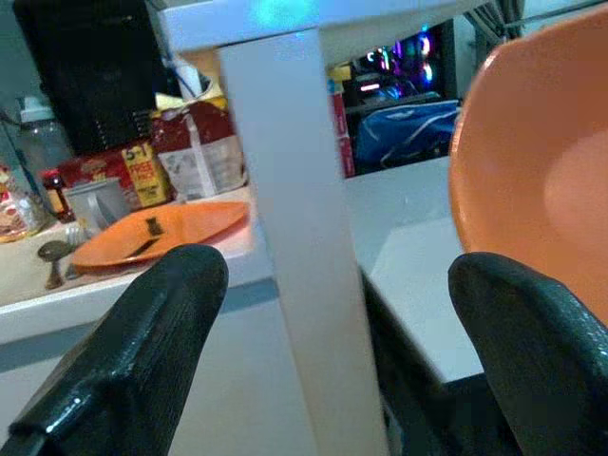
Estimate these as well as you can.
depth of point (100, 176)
~70.3 centimeters
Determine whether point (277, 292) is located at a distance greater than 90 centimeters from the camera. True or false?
false
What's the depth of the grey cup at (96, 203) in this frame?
~56.6 centimeters
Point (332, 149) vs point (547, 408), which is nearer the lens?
point (547, 408)
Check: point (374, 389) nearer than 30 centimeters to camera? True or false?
false
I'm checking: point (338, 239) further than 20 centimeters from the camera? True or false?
true
